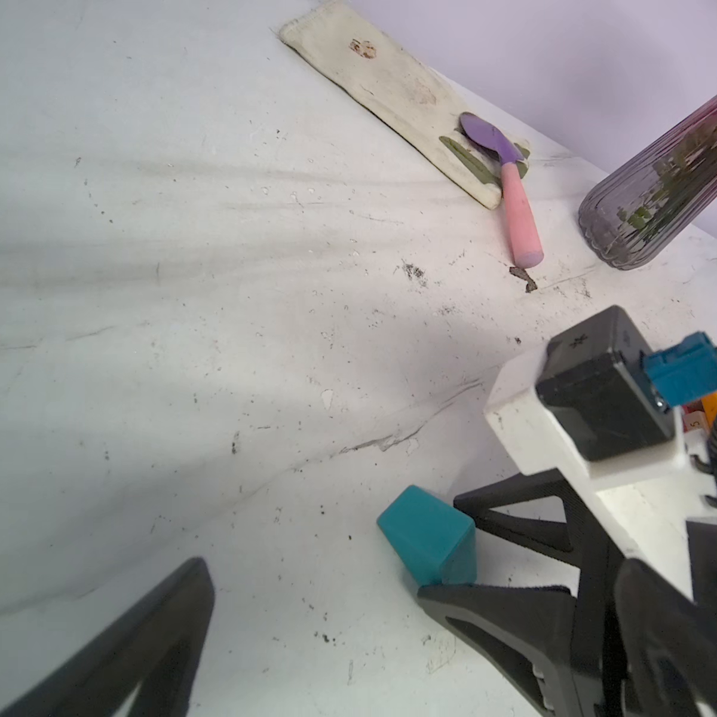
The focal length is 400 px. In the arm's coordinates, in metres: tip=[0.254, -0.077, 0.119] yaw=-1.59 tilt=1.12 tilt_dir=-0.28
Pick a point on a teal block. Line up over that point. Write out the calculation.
Teal block: at (431, 533)
Where the gripper would land: (297, 613)
Error right in the picture ≈ 0.054 m
Error up in the picture ≈ 0.031 m
Picture right, in the arm's axes = (cos(yaw), sin(yaw)) = (cos(-1.59), sin(-1.59)) = (-0.019, -1.000)
Picture up, in the arm's axes = (-sin(yaw), cos(yaw)) = (1.000, -0.019)
Move = error right × picture right + error up × picture up = 0.054 × (-0.019, -1.000) + 0.031 × (1.000, -0.019) = (0.030, -0.055) m
New position = tip + move = (0.254, -0.077) + (0.030, -0.055) = (0.284, -0.132) m
Distance to move = √(0.030² + (-0.055)²) = 0.063 m
Lined up already (within 0.02 m)? 0.063 ≥ 0.02, so no
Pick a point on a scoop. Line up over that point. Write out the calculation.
Scoop: at (483, 132)
Where the gripper would land: (297, 613)
Error right in the picture ≈ 0.116 m
Error up in the picture ≈ 0.392 m
Picture right, in the arm's axes = (cos(yaw), sin(yaw)) = (cos(-1.59), sin(-1.59)) = (-0.019, -1.000)
Picture up, in the arm's axes = (-sin(yaw), cos(yaw)) = (1.000, -0.019)
Move = error right × picture right + error up × picture up = 0.116 × (-0.019, -1.000) + 0.392 × (1.000, -0.019) = (0.390, -0.123) m
New position = tip + move = (0.254, -0.077) + (0.390, -0.123) = (0.644, -0.200) m
Distance to move = √(0.390² + (-0.123)²) = 0.409 m
Lined up already (within 0.02 m)? 0.409 ≥ 0.02, so no
